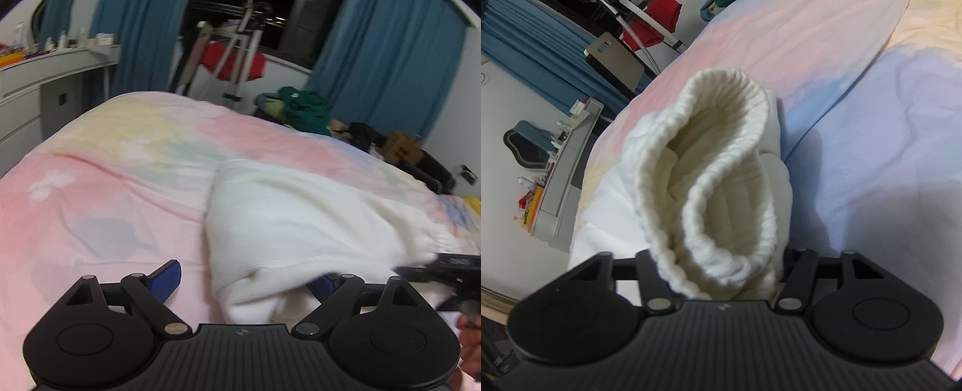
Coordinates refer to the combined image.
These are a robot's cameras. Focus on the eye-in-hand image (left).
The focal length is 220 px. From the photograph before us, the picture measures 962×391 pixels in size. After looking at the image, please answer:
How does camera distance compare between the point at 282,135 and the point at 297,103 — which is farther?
the point at 297,103

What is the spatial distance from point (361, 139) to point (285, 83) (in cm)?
75.0

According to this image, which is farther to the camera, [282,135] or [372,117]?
[372,117]

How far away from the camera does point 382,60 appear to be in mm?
1266

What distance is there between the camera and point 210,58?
1.15m

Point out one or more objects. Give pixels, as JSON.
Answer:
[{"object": "white sweatshirt", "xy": [301, 217]}]

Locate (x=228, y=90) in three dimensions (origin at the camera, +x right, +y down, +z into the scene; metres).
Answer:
(-0.088, -0.754, 1.273)

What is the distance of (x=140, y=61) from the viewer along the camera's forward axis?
1.39 meters

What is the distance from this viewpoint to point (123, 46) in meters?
1.27

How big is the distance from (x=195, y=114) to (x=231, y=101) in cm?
69.9

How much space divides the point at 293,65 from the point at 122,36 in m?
1.44

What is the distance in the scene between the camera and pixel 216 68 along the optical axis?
105.8 cm

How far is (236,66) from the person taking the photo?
1174 millimetres

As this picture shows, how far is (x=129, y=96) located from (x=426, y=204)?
1.15m

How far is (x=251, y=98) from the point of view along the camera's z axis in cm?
165.3

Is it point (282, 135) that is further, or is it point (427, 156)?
point (427, 156)

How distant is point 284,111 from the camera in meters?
1.30

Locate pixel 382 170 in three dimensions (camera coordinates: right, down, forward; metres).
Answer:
(0.522, -0.147, 0.712)
